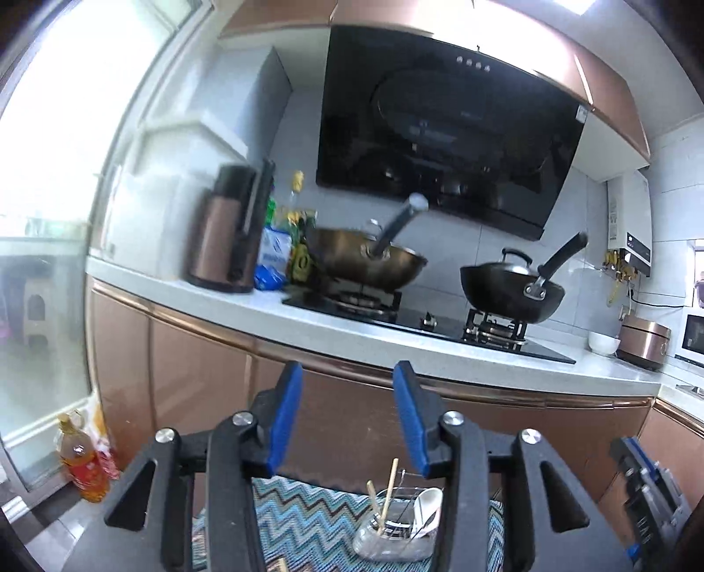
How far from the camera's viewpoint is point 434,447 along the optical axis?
70 mm

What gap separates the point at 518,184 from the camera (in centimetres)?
74.1

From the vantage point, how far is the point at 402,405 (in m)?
0.10

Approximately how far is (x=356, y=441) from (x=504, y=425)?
0.28 meters

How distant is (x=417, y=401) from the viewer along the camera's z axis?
89 millimetres

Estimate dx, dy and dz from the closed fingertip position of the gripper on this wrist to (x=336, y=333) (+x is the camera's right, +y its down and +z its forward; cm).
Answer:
(-1.8, 2.2, 27.9)

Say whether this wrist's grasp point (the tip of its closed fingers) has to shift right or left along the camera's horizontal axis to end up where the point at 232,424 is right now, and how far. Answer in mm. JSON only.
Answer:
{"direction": "left", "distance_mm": 36}

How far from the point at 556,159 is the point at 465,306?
65.5 cm

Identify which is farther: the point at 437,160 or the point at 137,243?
the point at 437,160

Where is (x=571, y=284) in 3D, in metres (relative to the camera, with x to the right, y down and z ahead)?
(0.996, -0.053, 0.902)

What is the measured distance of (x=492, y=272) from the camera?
575 millimetres

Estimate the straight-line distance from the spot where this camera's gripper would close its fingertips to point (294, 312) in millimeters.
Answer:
346

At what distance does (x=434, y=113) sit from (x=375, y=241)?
1.468 ft

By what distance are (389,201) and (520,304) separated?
60.0cm

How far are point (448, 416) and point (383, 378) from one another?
349mm

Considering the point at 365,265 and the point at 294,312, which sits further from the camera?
the point at 365,265

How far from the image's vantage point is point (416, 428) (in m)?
0.08

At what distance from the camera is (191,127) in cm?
42.3

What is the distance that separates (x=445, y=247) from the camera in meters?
0.94

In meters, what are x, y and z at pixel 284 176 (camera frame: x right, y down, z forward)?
(-0.253, -0.472, 0.973)

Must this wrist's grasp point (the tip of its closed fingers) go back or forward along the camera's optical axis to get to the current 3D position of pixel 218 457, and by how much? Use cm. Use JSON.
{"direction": "back", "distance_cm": 7.2}

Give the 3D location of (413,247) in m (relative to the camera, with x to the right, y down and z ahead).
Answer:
(0.237, -0.176, 0.955)

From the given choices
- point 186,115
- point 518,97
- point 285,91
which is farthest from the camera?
point 285,91

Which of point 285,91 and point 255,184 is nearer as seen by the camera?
point 255,184

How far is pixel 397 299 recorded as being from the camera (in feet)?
2.36

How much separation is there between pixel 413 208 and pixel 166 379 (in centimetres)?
57.2

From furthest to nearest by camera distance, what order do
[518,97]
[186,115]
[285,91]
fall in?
[285,91]
[518,97]
[186,115]
